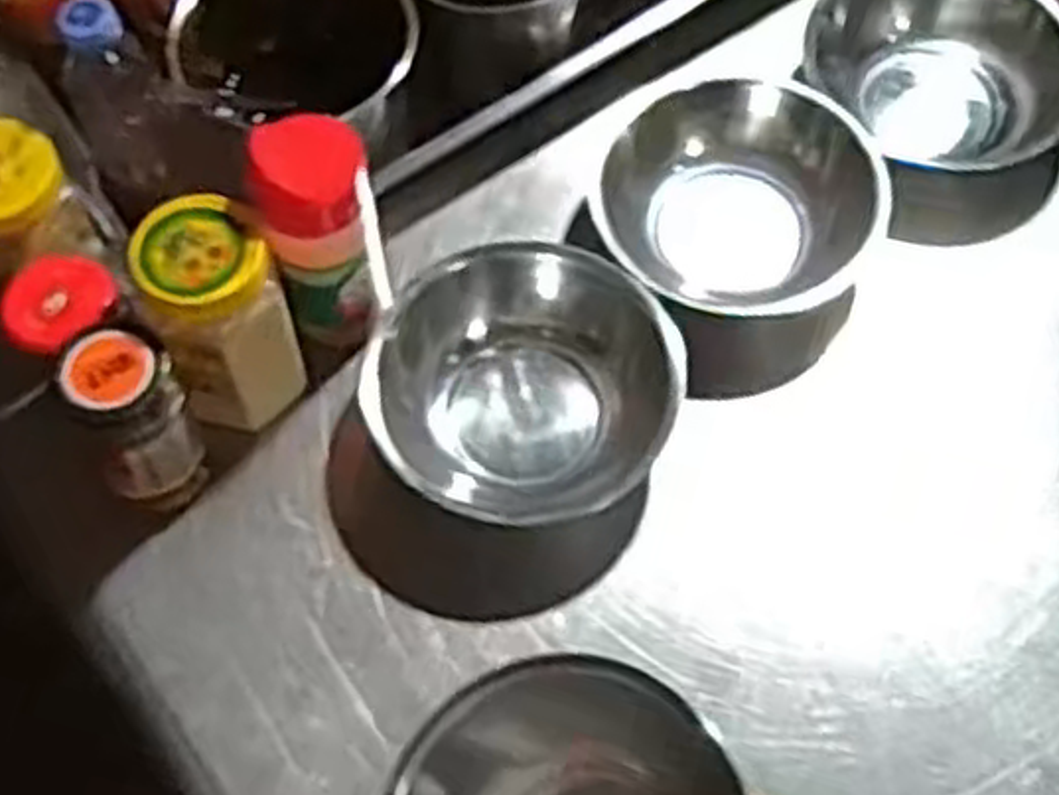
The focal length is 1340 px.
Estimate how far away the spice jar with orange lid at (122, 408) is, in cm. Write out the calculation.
Opposite edges: (88, 332), (183, 505)
Physical span ≈ 11.5 cm
Span in pixels = √((183 − 88)² + (505 − 332)²) = 197 px
Distance = focal length × physical span ÷ span in pixels = 1340 × 11.5 ÷ 197 = 78.2 cm
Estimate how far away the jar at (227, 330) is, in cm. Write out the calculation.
Opposite edges: (164, 202), (274, 423)
Physical span ≈ 14.7 cm
Span in pixels = √((274 − 164)² + (423 − 202)²) = 247 px
Distance = focal length × physical span ÷ span in pixels = 1340 × 14.7 ÷ 247 = 79.7 cm
